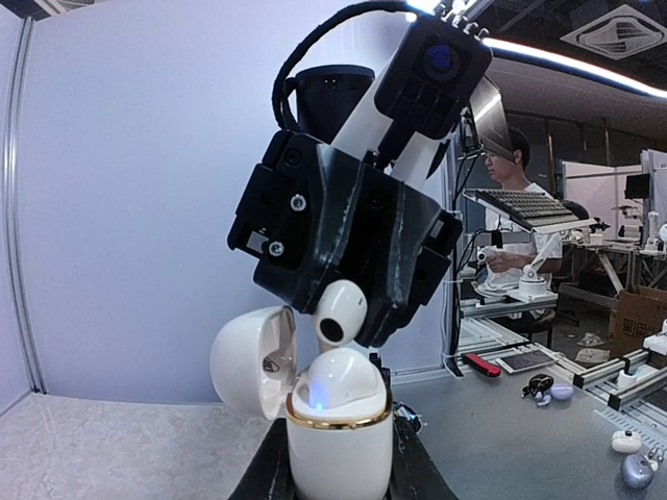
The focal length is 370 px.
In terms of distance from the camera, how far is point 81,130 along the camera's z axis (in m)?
0.657

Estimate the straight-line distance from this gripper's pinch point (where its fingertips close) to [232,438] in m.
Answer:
0.564

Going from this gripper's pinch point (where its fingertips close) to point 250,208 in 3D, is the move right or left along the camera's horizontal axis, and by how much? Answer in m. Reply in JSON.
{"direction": "left", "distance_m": 0.038}

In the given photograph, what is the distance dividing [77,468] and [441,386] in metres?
0.703

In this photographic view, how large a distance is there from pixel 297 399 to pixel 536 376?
30.17 inches

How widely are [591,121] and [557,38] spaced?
1.506 meters

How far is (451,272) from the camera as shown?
0.779 m

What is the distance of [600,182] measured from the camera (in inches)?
133.20

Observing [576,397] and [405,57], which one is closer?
[405,57]

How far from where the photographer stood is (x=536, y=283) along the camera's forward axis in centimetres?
126.6

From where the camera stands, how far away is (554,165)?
3672 mm

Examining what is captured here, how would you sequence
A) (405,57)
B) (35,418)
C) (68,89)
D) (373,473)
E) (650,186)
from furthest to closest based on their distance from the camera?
(650,186) > (68,89) > (35,418) > (405,57) > (373,473)

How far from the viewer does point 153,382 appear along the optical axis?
73.3cm

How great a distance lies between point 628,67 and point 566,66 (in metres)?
1.021

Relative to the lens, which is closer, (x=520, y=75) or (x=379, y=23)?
(x=379, y=23)

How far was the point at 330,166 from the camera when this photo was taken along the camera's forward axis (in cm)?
14.4

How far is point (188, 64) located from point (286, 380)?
2.569ft

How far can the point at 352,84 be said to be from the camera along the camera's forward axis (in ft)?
0.717

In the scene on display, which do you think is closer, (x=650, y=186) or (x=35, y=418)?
(x=35, y=418)

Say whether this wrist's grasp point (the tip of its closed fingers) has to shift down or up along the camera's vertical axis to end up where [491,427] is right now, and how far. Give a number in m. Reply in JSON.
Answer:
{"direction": "down", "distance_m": 0.250}

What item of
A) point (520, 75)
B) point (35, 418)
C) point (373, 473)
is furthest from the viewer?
point (520, 75)

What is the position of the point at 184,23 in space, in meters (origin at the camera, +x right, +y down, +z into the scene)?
(-0.332, -0.505, 0.662)

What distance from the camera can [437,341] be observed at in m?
0.807

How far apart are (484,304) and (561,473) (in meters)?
0.895

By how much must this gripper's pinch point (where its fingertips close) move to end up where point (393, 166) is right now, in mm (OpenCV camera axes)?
(27, -91, 76)

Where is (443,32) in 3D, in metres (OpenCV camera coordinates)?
(0.042, -0.085, 0.122)

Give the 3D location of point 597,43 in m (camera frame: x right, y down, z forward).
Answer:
(2.555, -2.020, 2.529)
